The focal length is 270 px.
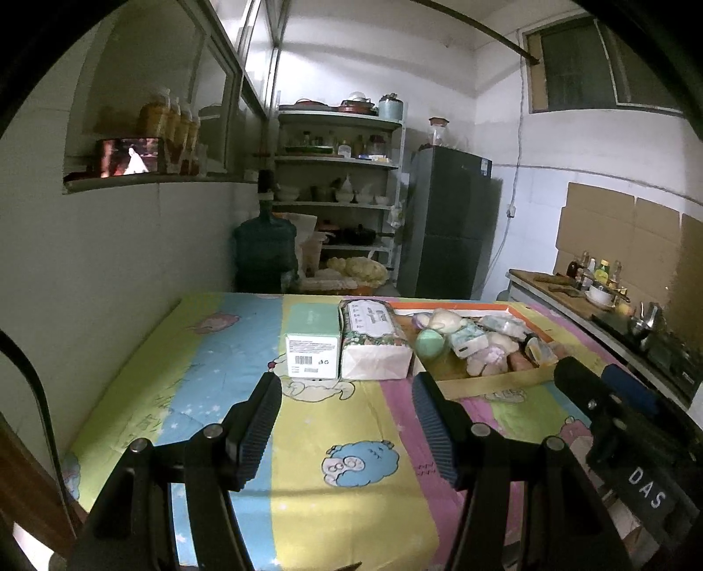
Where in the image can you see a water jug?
(266,251)

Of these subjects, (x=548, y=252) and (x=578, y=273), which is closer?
(x=578, y=273)

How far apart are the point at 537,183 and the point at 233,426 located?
7.455 feet

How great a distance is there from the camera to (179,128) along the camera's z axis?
0.40 metres

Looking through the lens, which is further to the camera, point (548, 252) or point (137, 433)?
point (548, 252)

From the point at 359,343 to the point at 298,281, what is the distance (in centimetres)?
88.1

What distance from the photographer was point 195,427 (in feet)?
0.77

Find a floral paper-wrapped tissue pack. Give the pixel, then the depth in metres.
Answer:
(374,345), 0.314 metres

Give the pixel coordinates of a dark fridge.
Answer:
(448,220)

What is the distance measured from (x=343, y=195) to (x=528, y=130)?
5.454 ft

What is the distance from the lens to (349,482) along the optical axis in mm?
203

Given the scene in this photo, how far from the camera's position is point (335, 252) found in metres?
2.19

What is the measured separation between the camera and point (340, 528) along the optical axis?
0.524ft

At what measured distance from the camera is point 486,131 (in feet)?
6.45

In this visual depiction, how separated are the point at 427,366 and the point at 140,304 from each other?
1.588 feet

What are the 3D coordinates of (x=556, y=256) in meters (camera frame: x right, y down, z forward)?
(1.441, -0.344, 1.450)

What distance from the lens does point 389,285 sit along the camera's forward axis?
1530mm

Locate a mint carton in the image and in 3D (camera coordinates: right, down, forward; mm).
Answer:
[313, 347], at (-42, 49, 312)

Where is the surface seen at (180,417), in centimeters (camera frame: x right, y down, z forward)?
(-19.1, 12.6, 24.2)

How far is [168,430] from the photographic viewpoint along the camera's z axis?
0.22 m

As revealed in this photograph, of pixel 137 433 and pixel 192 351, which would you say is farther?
pixel 192 351
